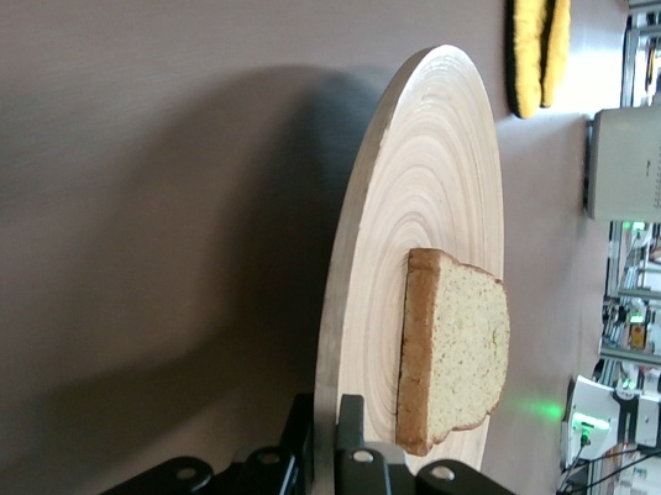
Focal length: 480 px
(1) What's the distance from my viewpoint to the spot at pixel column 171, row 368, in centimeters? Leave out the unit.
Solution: 18.4
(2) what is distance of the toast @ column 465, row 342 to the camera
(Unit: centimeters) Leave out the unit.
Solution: 29.2
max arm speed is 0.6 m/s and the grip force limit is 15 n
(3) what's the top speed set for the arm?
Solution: 0.6 m/s
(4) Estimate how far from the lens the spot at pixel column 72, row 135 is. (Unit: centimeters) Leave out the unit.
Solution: 15.0
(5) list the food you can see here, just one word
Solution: bread
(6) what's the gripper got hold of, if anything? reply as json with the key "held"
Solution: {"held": "round wooden board"}
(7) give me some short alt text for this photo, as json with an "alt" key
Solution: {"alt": "a slice of bread on a round wooden board at the jaws of a black gripper"}
